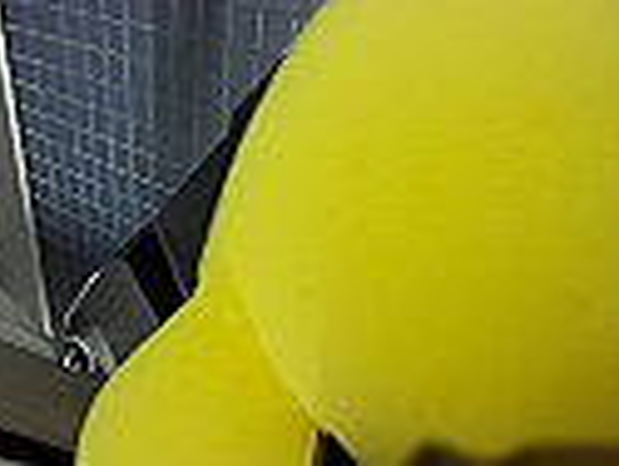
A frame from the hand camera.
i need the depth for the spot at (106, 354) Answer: Around 49.5 cm.
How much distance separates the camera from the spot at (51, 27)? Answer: Around 78.8 cm.
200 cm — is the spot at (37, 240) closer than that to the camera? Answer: Yes.
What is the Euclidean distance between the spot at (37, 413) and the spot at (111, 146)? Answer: Around 70.8 cm.
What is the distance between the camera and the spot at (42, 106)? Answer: Around 88.7 cm.
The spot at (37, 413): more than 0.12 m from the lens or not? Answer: Yes.
